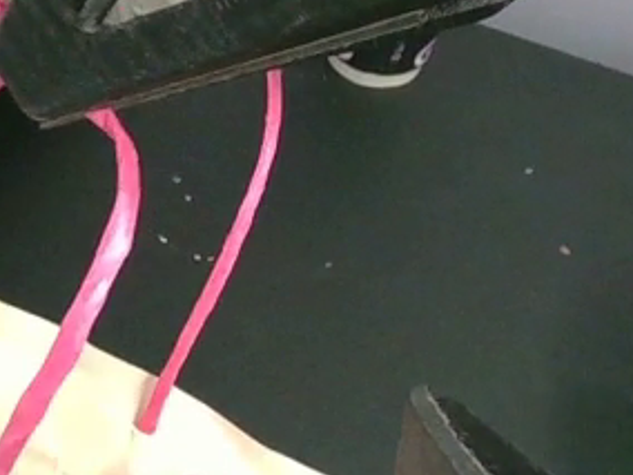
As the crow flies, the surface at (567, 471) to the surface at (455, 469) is 0.355 metres.
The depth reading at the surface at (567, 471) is 0.413 metres.
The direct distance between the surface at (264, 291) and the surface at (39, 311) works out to 0.111 metres.
